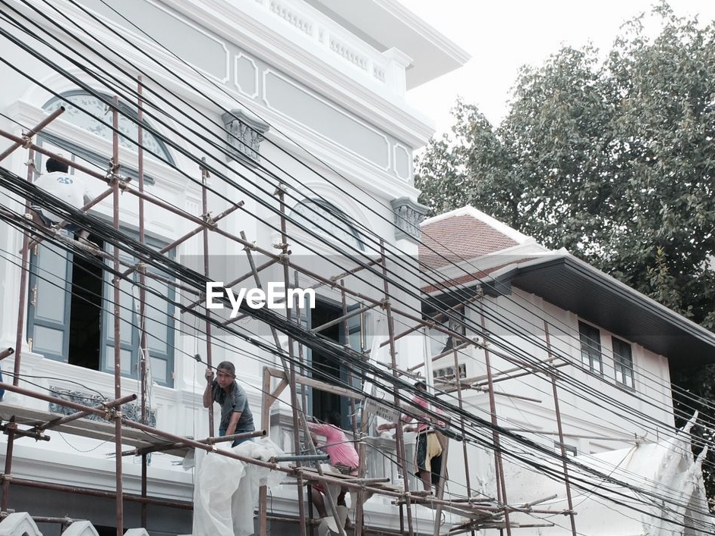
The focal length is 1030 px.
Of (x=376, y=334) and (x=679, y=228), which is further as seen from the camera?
(x=679, y=228)

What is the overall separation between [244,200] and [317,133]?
173 centimetres

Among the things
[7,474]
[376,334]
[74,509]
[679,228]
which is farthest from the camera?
[679,228]

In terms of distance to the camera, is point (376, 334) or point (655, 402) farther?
point (655, 402)

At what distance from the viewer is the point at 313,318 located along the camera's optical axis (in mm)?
13796

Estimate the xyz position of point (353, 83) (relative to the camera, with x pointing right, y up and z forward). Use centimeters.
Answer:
(-6, 252, 1423)

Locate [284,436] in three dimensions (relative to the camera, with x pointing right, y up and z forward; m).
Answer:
(-0.83, -1.91, 11.68)

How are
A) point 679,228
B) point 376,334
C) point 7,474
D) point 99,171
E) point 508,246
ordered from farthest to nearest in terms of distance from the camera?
point 679,228 > point 508,246 > point 376,334 > point 99,171 > point 7,474

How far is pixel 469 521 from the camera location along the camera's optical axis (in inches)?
477

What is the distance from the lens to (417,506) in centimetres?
1281

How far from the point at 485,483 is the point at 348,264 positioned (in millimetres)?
4018

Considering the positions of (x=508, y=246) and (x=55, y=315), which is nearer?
(x=55, y=315)

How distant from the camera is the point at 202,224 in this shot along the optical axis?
973 cm

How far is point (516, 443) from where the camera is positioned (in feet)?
53.1

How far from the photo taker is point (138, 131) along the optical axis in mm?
11271

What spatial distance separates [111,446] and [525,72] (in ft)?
69.9

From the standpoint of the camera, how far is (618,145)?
26.1 m

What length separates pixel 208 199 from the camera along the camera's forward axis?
12.0m

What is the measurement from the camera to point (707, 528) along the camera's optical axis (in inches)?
646

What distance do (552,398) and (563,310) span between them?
2410 millimetres

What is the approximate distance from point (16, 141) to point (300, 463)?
12.1 ft

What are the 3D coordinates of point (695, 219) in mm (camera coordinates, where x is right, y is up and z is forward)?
(7452, 1067, 23089)

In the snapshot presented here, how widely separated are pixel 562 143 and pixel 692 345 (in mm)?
6851
